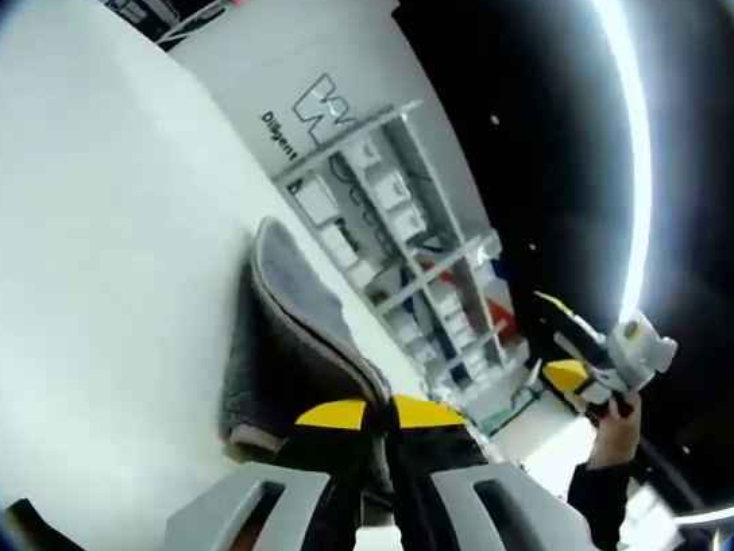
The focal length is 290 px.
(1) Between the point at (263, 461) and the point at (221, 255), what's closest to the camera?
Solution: The point at (263, 461) is the nearer one.
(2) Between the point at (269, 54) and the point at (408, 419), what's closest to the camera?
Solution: The point at (408, 419) is the nearer one.
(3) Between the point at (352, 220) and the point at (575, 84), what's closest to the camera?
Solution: The point at (575, 84) is the nearer one.
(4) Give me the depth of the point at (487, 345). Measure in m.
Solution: 3.84 m from the camera.
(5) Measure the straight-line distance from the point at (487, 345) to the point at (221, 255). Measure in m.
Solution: That's roughly 4.20 m.
